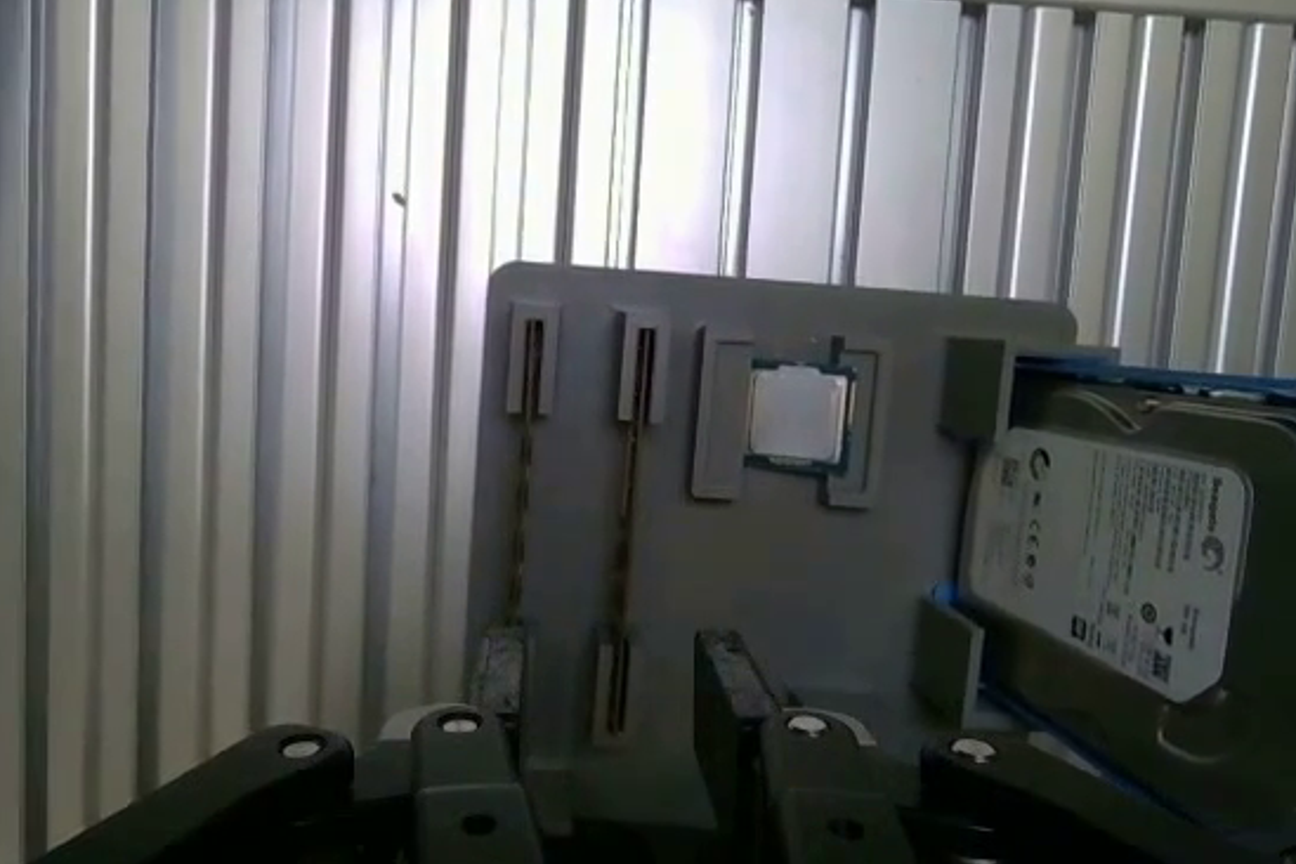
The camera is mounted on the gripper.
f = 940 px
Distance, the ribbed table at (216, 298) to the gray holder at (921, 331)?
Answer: The straight-line distance between the ribbed table at (216, 298) and the gray holder at (921, 331) is 24.5 cm.
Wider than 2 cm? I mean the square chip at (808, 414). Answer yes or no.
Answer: Yes
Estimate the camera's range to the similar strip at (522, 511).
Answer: The z-distance from the camera to the similar strip at (522, 511) is 32.2 cm.
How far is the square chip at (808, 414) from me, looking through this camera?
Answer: As far as I can tell, the square chip at (808, 414) is 31.6 cm from the camera.
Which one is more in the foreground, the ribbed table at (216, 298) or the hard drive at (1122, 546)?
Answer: In the comparison between the ribbed table at (216, 298) and the hard drive at (1122, 546), the closer to the camera is the hard drive.
